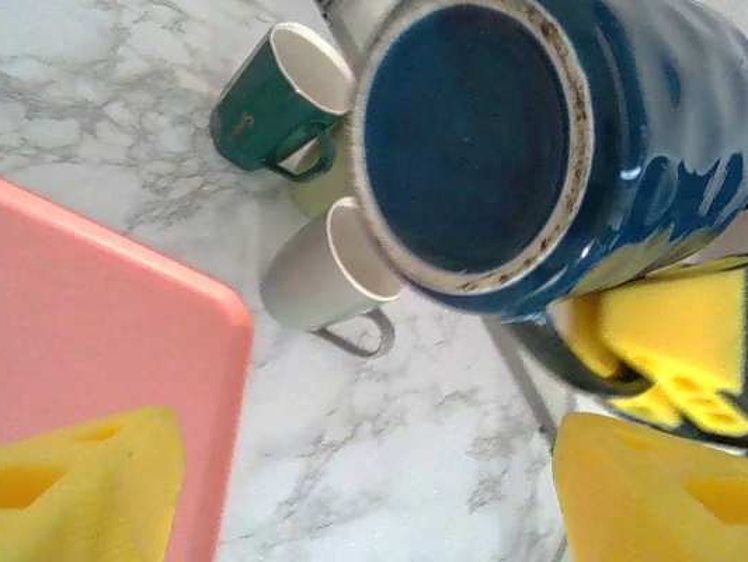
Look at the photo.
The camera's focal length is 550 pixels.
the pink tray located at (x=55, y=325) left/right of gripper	left
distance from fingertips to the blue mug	7.2 cm
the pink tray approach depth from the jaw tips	19.0 cm
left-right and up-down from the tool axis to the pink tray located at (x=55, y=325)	left 18.6 cm, down 11.4 cm
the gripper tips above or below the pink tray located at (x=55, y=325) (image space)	below
